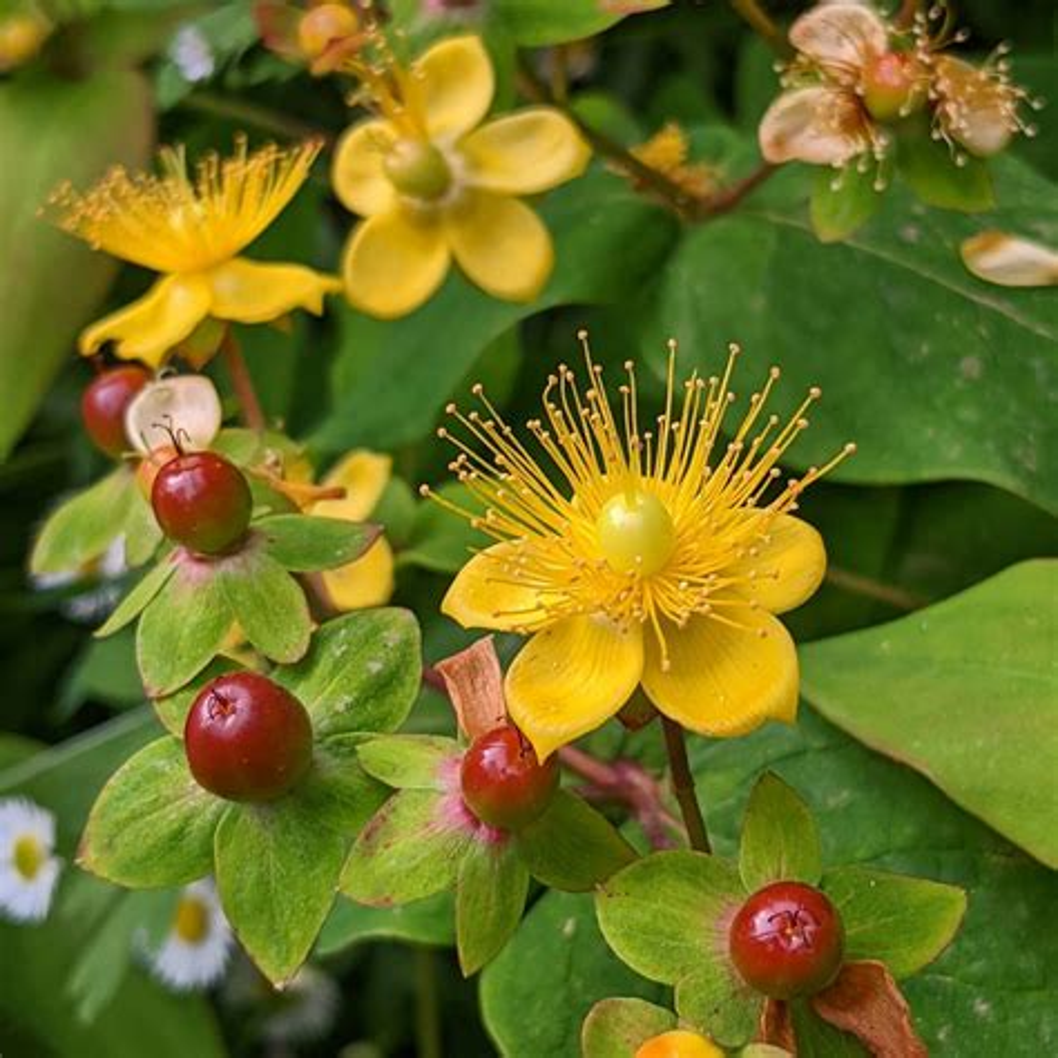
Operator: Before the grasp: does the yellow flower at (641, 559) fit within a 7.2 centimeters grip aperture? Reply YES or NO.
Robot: YES
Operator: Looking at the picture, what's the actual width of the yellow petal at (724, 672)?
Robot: Around 1.0 centimeters across.
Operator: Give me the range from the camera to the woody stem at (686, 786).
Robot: Depth: 18.8 centimeters.
